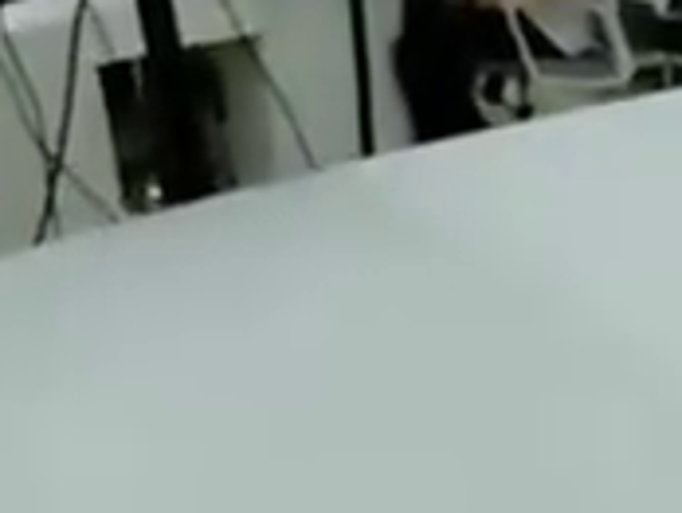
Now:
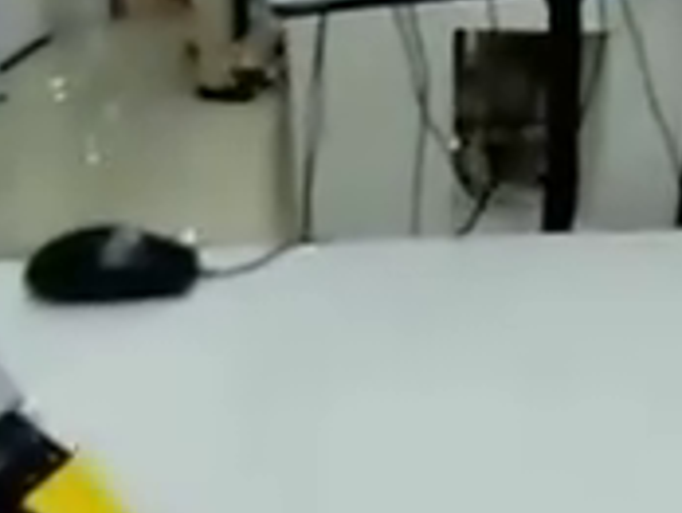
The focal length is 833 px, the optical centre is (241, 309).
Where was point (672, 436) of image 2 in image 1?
[287, 403]
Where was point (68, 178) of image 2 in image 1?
out of view
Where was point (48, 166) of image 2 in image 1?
out of view
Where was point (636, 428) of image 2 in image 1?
[237, 406]
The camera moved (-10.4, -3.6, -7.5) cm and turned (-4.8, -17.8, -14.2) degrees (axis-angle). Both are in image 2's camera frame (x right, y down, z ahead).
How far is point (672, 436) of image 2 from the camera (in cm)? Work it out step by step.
Match in image 1: (287, 403)
Lens distortion: too large to triangulate
Estimated depth ≈ 35.0 cm
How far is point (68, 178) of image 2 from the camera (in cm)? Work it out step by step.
Match in image 1: out of view, so can't triangulate
Estimated depth ≈ 291.4 cm
